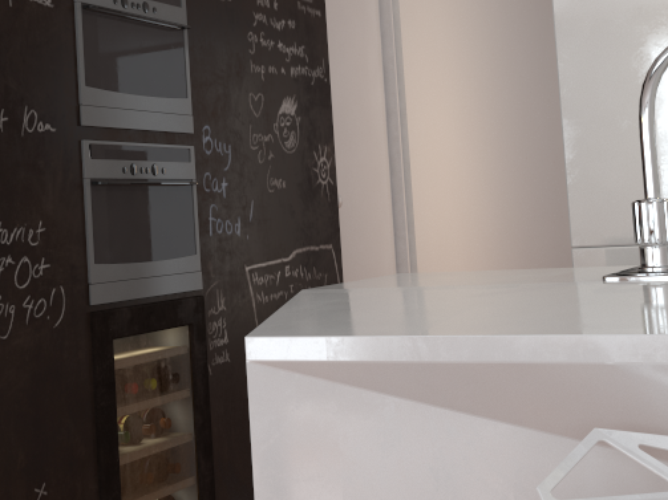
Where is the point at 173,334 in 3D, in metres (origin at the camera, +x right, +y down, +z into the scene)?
(-0.49, 0.26, 3.62)

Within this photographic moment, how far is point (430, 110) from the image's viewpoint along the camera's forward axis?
5.77 m

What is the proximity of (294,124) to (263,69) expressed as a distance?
29 cm

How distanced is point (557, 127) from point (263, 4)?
13.1ft

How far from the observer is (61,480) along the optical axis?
3.13 meters

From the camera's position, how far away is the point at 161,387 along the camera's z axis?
3552mm

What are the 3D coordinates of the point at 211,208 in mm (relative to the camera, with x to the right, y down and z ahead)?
(-403, -135, 3868)

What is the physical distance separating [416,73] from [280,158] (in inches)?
59.6

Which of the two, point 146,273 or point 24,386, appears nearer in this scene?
point 24,386

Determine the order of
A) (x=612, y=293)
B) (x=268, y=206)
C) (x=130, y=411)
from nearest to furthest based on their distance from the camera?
(x=612, y=293), (x=130, y=411), (x=268, y=206)

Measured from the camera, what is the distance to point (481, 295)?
1893 millimetres

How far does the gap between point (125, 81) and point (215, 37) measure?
58 cm

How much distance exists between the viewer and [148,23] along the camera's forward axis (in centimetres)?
356

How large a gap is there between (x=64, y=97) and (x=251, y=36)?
1128mm

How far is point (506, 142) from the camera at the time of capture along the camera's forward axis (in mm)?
6846

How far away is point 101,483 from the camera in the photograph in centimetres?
327

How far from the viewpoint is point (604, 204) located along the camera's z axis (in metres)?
3.35

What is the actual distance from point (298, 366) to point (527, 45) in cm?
604

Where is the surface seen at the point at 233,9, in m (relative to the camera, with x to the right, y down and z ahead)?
(-0.35, -0.84, 4.05)

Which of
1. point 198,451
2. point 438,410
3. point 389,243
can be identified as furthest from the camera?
point 389,243

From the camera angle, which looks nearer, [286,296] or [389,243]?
[286,296]

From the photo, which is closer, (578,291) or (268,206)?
(578,291)

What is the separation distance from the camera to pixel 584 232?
11.1 feet
